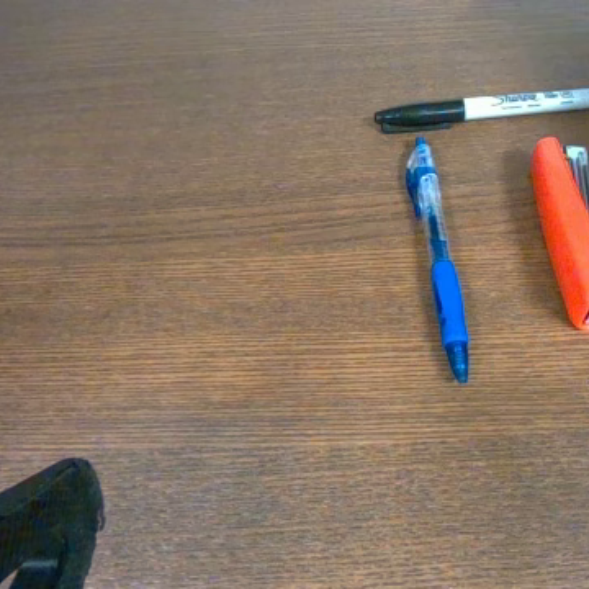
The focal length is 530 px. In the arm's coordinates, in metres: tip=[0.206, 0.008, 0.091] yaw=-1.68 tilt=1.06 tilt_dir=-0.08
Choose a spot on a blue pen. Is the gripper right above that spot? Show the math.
Blue pen: pixel (422, 180)
Where the gripper would land: (380, 566)
Gap right in the image ≈ 0.024 m
Gap up in the image ≈ 0.175 m
Image right, in the arm's axes = (cos(yaw), sin(yaw)) = (cos(-1.68), sin(-1.68)) = (-0.109, -0.994)
Image up, in the arm's axes = (-sin(yaw), cos(yaw)) = (0.994, -0.109)
Move = gap right × image right + gap up × image up = 0.024 × (-0.109, -0.994) + 0.175 × (0.994, -0.109) = (0.171, -0.043) m
Target = tip + move = (0.206, 0.008) + (0.171, -0.043) = (0.377, -0.035) m
Distance to move = √(0.171² + (-0.043)²) = 0.176 m
Lined up (within 0.02 m)? 0.176 ≥ 0.02, so no
